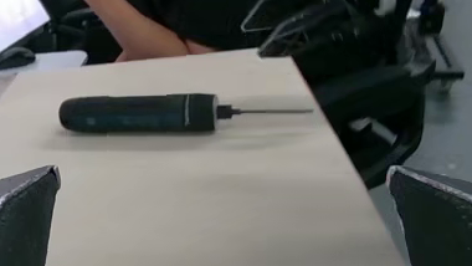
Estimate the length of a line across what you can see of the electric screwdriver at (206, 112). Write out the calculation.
True span ≈ 26.8 cm
Opposite edges: (60, 114), (312, 111)
Span in pixels = sqrt((312 - 60)^2 + (114 - 111)^2) = 252 px
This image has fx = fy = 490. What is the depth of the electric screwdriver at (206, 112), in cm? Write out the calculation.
Distance from the camera = focal length * true span / span in pixels = 490 * 26.8 / 252 = 52.1 cm
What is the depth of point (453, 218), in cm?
7.8
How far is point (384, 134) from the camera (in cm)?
103.0
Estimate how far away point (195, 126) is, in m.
0.49
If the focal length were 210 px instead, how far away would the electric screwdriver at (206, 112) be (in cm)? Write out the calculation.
Distance from the camera = focal length * true span / span in pixels = 210 * 26.8 / 252 = 22.3 cm
